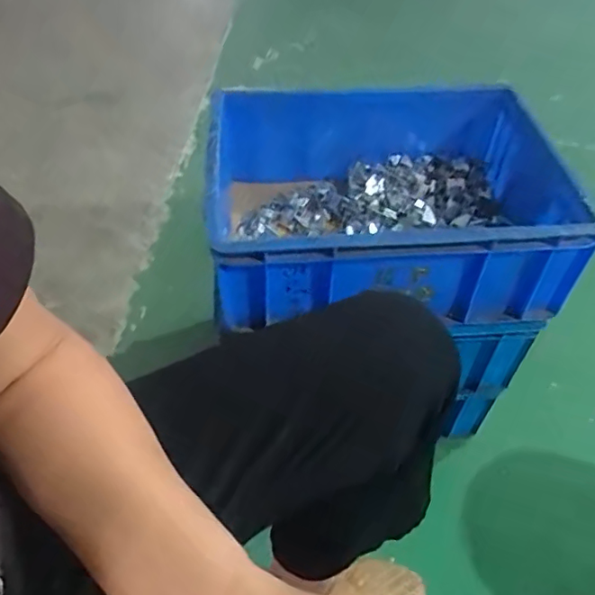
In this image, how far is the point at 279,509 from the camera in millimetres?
477

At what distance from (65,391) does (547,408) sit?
850 millimetres

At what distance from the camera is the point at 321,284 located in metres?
0.596

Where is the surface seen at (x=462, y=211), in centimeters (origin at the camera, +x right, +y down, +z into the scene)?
(21.8, -11.4, 73.9)

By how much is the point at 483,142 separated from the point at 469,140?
0.064 feet

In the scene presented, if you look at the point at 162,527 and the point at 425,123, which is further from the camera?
the point at 425,123

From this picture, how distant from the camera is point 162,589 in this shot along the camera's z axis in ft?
0.859

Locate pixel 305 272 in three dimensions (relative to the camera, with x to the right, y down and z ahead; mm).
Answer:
(8, -26, 576)

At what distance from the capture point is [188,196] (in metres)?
1.297

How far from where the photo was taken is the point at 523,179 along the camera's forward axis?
2.532 feet

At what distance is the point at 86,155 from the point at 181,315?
79.1cm

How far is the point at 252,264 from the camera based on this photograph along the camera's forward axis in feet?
1.807

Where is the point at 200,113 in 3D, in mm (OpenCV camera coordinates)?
(-272, -513, 1568)

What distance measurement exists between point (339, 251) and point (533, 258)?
201mm

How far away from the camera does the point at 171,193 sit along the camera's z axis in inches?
53.06

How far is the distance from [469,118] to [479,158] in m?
0.076

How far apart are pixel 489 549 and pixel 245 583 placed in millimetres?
734

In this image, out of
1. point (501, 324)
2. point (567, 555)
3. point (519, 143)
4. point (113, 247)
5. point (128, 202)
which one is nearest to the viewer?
point (501, 324)

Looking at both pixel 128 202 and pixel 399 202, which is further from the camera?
pixel 128 202

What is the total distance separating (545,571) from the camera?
33.45 inches

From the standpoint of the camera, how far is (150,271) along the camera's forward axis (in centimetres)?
117.2

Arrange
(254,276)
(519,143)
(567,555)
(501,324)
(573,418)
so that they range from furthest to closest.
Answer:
(573,418) → (567,555) → (519,143) → (501,324) → (254,276)

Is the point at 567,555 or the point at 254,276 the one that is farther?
the point at 567,555
